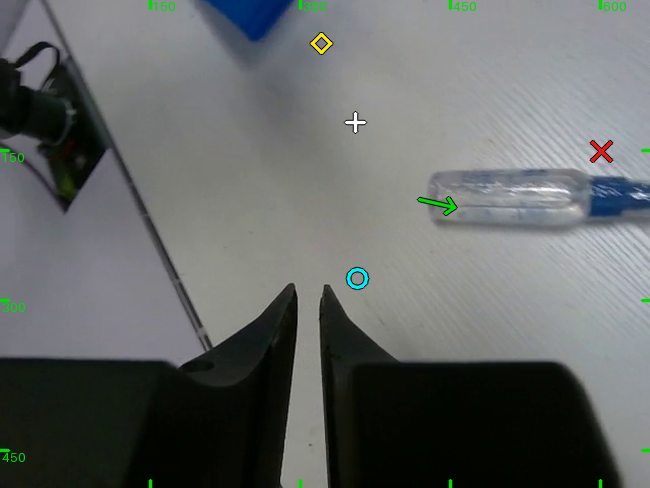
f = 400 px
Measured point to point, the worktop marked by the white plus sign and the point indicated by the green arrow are 119 millimeters apart.
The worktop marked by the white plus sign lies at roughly 326 millimeters from the camera.
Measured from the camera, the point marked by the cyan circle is 311 millimeters away.
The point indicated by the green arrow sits 256 millimeters from the camera.
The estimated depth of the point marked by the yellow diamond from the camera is 352 millimeters.
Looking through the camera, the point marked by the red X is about 237 millimeters away.
